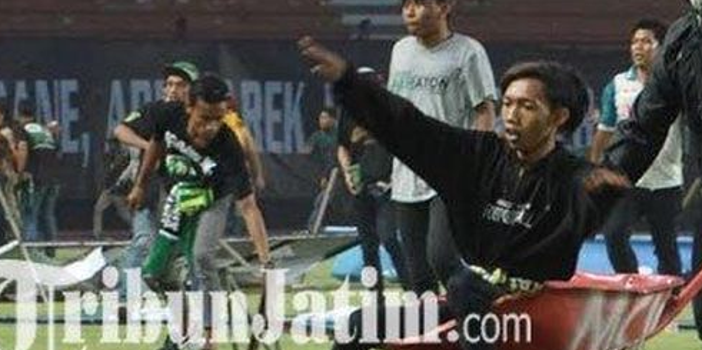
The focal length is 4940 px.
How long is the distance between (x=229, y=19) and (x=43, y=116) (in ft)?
32.6

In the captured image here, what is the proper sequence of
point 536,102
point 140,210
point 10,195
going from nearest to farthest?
point 536,102 < point 140,210 < point 10,195

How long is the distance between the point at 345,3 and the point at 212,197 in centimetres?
4298

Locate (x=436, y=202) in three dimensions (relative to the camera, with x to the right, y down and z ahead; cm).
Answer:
(36, 11, 2076)

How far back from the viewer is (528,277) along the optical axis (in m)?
15.3

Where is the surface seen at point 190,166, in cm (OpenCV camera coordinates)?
(-84, -5, 2600)

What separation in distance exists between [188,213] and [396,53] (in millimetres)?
4011

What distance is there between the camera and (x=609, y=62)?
58877 mm

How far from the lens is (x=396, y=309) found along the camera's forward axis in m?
15.2

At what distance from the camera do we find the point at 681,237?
43612 millimetres

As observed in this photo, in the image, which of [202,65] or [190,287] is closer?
[190,287]

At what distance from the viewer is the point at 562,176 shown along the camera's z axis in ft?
50.5

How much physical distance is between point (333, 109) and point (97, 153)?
115 inches

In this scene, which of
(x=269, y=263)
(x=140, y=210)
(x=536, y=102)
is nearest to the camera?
(x=536, y=102)

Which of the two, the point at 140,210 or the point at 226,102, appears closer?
the point at 226,102

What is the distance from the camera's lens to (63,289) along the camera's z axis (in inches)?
1390

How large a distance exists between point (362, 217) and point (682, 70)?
15.0 meters

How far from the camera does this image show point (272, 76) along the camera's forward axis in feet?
196

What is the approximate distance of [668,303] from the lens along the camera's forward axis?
620 inches

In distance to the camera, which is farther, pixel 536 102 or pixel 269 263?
pixel 269 263

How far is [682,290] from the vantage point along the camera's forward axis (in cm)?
1581

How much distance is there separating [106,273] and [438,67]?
1289 centimetres

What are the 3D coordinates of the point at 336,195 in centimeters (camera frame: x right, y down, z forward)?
(-17, 24, 5892)
